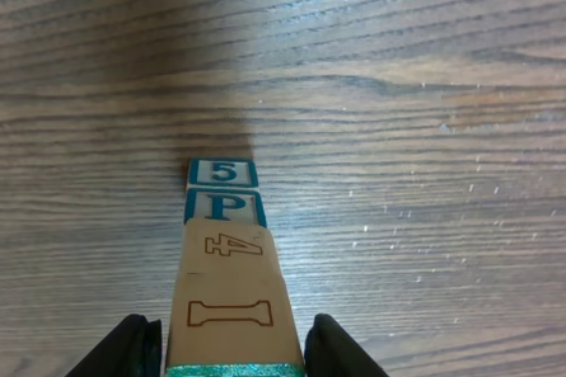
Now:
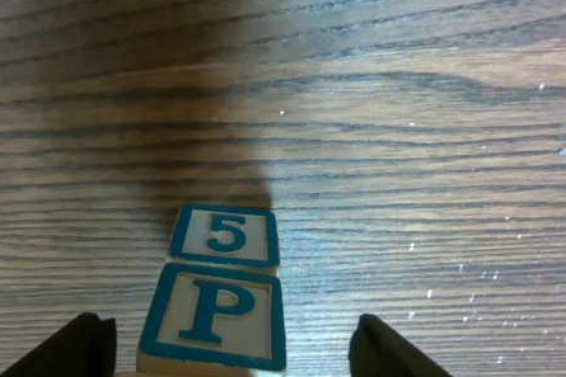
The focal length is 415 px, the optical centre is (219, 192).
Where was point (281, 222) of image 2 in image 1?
[261, 176]
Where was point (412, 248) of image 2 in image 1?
[351, 194]
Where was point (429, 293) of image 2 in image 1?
[365, 228]
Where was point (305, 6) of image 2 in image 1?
[273, 35]
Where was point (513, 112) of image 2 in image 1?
[408, 100]
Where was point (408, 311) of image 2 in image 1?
[352, 242]
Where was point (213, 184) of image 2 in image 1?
[215, 150]
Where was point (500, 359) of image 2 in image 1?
[419, 279]
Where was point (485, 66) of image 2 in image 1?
[387, 71]
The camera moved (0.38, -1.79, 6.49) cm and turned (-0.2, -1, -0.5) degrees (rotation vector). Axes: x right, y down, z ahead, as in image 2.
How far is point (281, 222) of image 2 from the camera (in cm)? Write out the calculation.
Same point in image 1: (261, 176)
Lens distortion: small
Without the rotation = (261, 176) rotated by (0.2, 1, 0.5) degrees = (268, 175)
Parallax in y = 175 − 222 = -47 px
Pixels from centre = 175 − 192 = -17 px
Depth = (focal length × move down − pixels from centre × move ahead) ÷ parallax = (415 × (-1.79) − (-17) × 6.49) ÷ (-47) = (-742.85 − (-110.33)) ÷ (-47) = -632.52 ÷ (-47) = 13.5 cm
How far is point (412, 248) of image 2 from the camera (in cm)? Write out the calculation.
Same point in image 1: (351, 194)
Lens distortion: small
Without the rotation = (351, 194) rotated by (0.2, 1, 0.5) degrees = (359, 194)
Parallax in y = 194 − 248 = -54 px
Pixels from centre = 194 − 192 = 2 px
Depth = (focal length × move down − pixels from centre × move ahead) ÷ parallax = (415 × (-1.79) − 2 × 6.49) ÷ (-54) = (-742.85 − 12.98) ÷ (-54) = -755.83 ÷ (-54) = 14.0 cm
